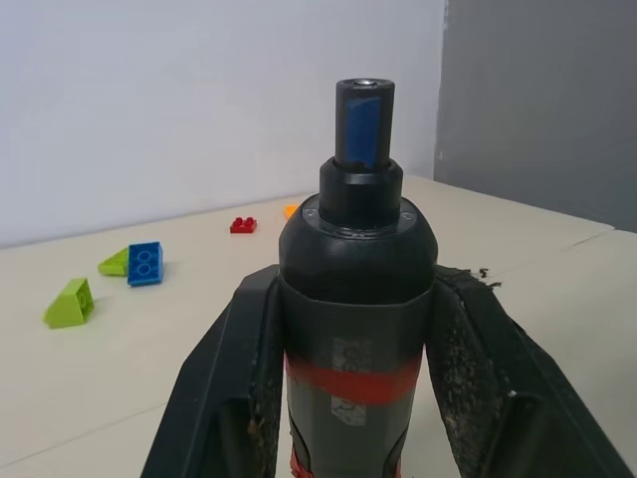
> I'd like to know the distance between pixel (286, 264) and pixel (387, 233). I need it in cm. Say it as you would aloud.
two centimetres
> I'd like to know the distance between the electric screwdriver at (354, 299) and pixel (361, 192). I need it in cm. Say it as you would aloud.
two centimetres
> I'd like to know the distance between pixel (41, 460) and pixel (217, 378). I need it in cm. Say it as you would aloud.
twenty-two centimetres
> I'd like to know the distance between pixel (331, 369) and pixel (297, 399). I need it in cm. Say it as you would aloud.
two centimetres
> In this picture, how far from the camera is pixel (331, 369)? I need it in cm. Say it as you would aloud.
eight centimetres
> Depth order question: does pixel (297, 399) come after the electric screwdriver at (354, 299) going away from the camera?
yes
